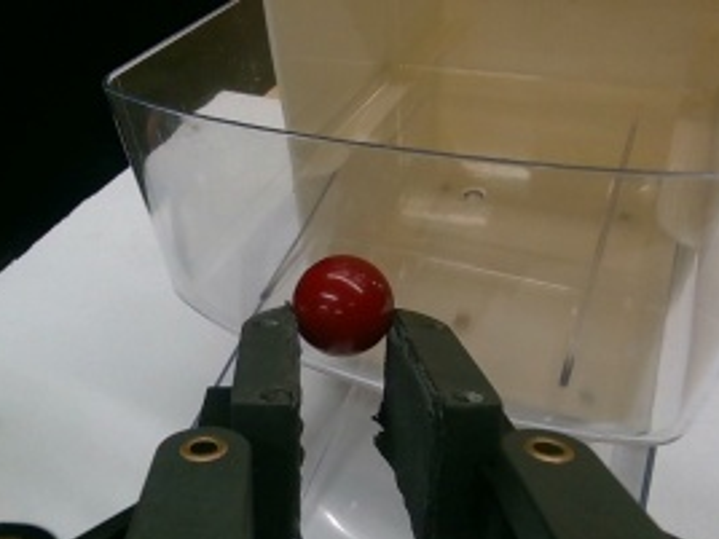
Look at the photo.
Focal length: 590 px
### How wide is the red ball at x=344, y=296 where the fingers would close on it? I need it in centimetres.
1.8 centimetres

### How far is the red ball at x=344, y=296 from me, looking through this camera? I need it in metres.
0.102 metres

